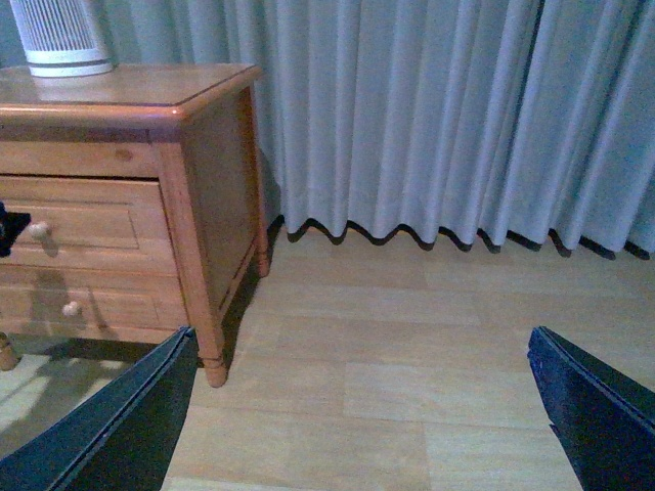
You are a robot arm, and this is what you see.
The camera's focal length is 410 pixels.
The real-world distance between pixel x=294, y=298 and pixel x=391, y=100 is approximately 51.8 centimeters.
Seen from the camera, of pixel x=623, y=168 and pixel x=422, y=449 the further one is pixel x=623, y=168.
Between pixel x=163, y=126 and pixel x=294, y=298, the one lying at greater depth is pixel x=294, y=298.
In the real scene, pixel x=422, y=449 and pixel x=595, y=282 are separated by 73.2 centimeters, point to point.
